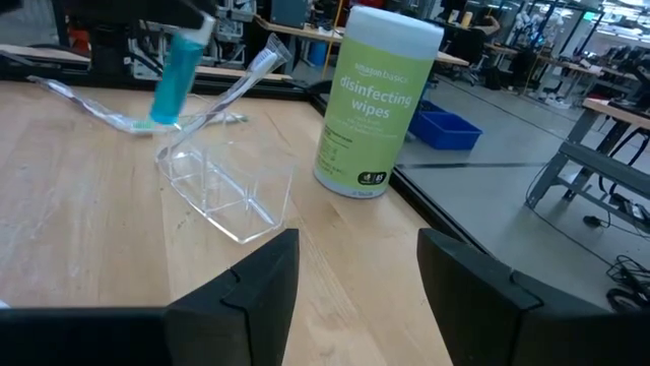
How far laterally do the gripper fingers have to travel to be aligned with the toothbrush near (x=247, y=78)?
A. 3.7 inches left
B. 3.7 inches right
A.
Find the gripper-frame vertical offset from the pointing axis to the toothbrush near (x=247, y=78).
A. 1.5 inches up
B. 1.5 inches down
A.
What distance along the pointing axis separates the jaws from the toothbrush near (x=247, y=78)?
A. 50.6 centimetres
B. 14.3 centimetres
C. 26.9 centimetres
C.
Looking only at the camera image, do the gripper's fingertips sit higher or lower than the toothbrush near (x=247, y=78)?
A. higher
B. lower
B.
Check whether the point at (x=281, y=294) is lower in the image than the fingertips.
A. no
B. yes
B.
